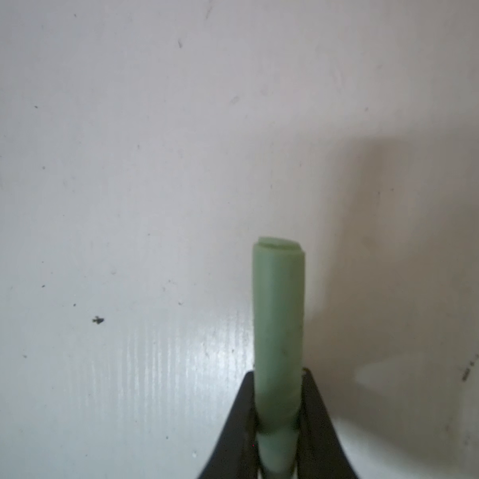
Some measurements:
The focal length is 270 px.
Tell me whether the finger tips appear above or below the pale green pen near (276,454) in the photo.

above

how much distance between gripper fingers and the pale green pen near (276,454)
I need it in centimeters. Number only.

2.2

